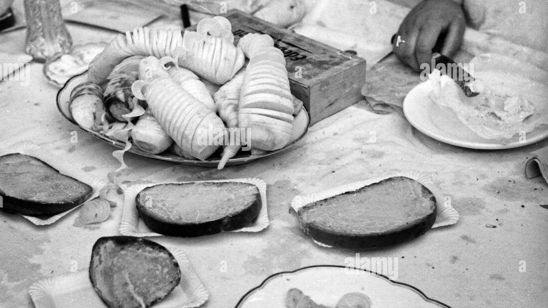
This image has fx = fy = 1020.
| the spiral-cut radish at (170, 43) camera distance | 113.2 centimetres |
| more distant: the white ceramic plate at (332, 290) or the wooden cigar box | the wooden cigar box |
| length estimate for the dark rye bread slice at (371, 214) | 13.2 centimetres |
